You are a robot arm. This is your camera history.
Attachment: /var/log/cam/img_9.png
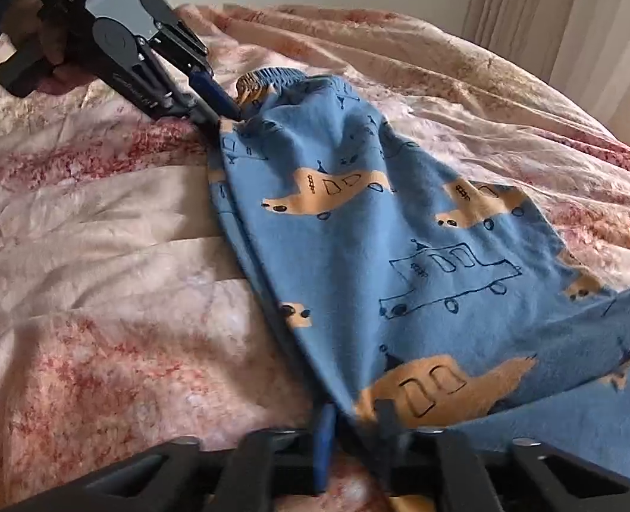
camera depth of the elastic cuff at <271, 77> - 388 mm
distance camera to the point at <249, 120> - 338 mm
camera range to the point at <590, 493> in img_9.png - 61 mm
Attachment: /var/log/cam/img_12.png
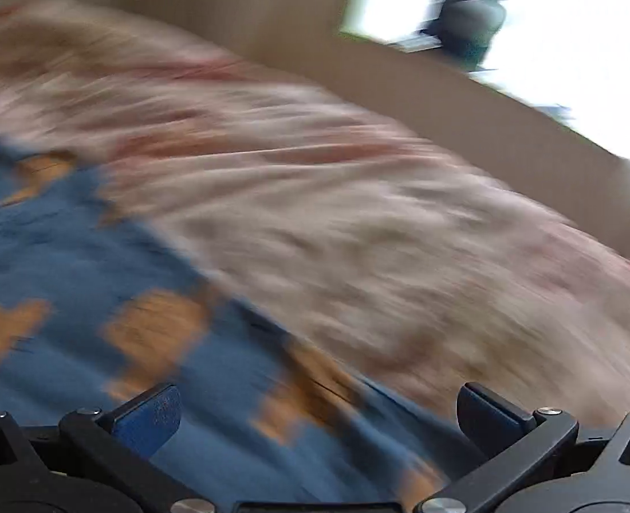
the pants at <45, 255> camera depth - 238 mm
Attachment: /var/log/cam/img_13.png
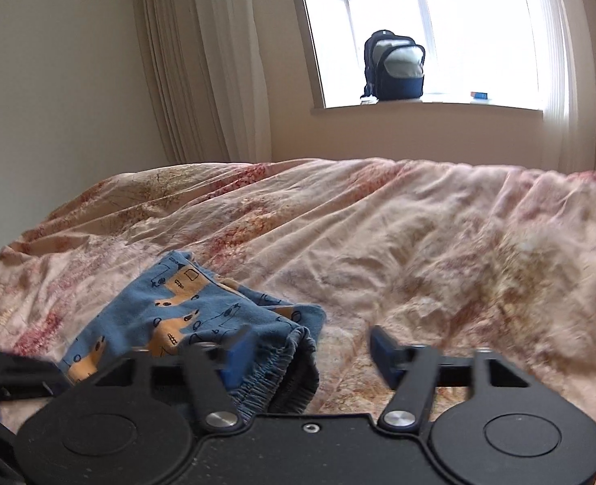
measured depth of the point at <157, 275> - 286 mm
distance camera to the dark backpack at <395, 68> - 1394 mm
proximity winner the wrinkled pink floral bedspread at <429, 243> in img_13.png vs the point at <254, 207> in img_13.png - The wrinkled pink floral bedspread at <429, 243> in img_13.png
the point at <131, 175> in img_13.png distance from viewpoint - 688 mm
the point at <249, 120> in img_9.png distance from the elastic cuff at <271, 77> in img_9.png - 77 mm
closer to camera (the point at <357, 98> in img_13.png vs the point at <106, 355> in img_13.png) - The point at <106, 355> in img_13.png
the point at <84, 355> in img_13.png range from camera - 204 mm
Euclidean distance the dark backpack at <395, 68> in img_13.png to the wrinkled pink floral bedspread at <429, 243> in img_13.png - 1502 mm
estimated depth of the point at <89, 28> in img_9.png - 240 mm
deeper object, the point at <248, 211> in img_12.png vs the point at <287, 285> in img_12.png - The point at <248, 211> in img_12.png
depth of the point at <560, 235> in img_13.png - 229 mm
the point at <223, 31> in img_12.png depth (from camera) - 1713 mm
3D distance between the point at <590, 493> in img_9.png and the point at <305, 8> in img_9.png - 966 mm
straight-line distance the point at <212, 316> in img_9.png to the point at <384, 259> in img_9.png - 97 mm
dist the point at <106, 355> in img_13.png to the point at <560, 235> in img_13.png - 439 mm
